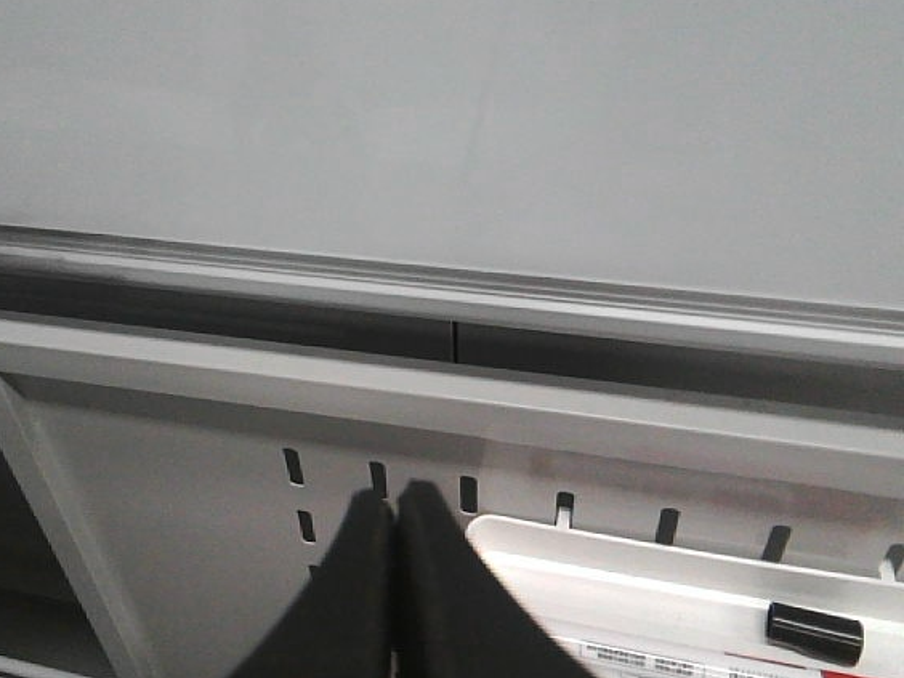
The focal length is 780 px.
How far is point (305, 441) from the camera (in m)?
0.338
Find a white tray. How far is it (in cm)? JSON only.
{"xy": [680, 608], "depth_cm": 32.0}
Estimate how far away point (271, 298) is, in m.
0.280
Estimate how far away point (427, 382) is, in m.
0.292
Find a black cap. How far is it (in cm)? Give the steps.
Position in the image: (816, 632)
Opposite edges: (809, 655), (819, 611)
Size in the image = sqrt((819 - 809)**2 + (655 - 611)**2) = 45 px
Actual size ~ 1.7 cm
Depth = focal length * actual size / size in the image = 780 * 1.7 / 45 = 29.5 cm
